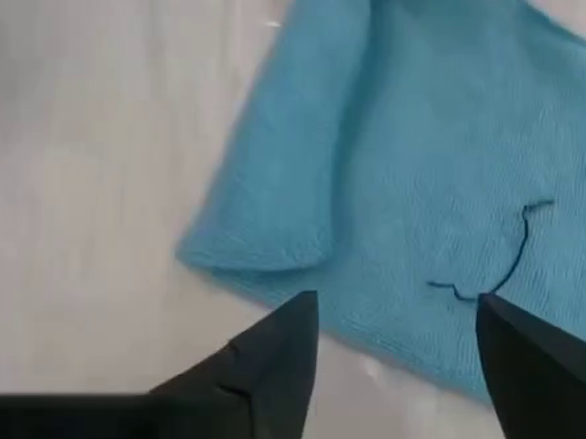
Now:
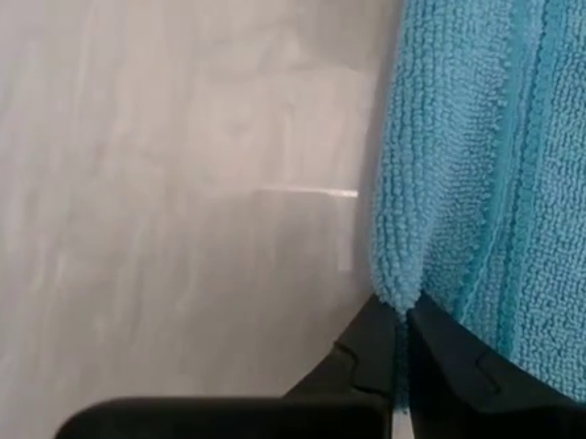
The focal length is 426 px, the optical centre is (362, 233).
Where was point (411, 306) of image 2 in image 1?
on the gripper
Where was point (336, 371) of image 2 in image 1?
on the gripper
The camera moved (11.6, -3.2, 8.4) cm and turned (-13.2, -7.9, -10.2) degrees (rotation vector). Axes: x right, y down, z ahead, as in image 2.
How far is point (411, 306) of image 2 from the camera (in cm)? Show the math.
Match in image 1: it moves with the camera, so can't triangulate
Depth ≈ 9.5 cm
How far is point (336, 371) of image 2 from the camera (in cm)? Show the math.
Match in image 1: it moves with the camera, so can't triangulate
Depth ≈ 6.5 cm
